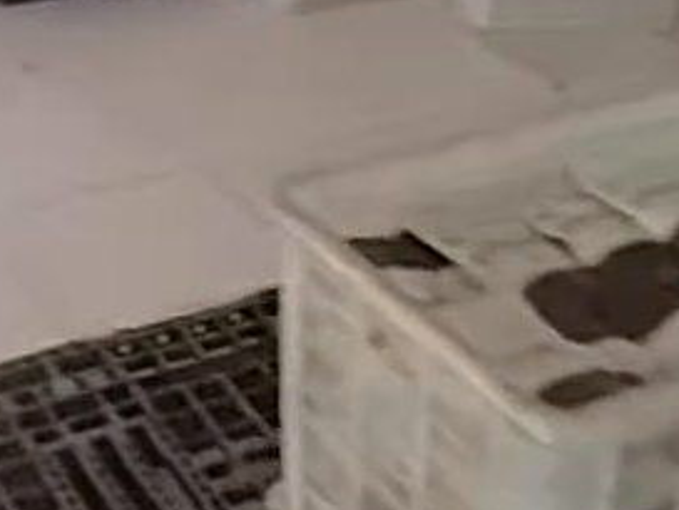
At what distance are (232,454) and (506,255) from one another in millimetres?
799

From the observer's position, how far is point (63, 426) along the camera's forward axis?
2.051 meters

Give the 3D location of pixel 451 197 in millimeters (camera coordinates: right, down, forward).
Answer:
(112, -57, 1395)

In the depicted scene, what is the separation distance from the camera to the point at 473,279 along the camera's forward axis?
1.223 metres

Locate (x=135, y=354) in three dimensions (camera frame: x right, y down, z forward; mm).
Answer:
(-318, 156, 2230)

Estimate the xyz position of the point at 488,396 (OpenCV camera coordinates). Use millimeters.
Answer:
(109, 104, 1017)

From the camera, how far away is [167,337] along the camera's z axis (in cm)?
229.9

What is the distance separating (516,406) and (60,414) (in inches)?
47.71

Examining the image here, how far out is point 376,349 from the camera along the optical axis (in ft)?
3.854

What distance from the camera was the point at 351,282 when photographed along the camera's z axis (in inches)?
45.72

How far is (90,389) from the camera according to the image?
2130mm

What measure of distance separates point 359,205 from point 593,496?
0.469 meters

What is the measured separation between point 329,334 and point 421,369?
0.160 m

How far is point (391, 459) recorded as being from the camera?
3.830 feet

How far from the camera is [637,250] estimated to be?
1.356 meters

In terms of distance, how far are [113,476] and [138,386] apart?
21.7 centimetres

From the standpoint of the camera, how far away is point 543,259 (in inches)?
51.70
